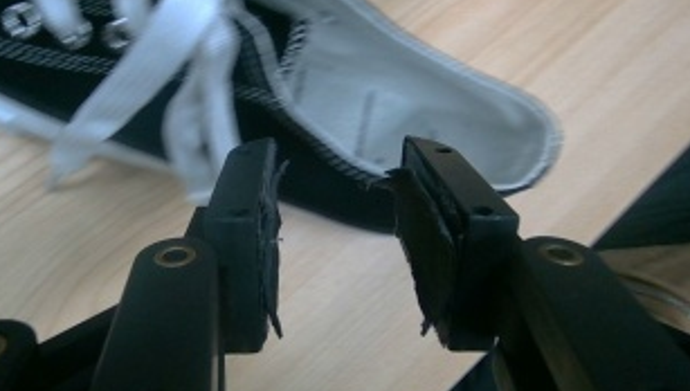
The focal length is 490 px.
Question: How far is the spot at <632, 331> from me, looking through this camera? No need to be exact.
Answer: 6 cm

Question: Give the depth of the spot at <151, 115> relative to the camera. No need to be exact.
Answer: 16 cm

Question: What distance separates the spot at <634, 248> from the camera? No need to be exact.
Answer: 36 cm

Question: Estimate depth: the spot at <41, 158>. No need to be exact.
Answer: 17 cm

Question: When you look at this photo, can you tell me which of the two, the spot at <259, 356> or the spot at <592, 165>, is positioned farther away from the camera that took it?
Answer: The spot at <592, 165>

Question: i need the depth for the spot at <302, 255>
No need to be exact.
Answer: 21 cm

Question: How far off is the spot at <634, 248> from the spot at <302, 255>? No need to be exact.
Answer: 27 cm

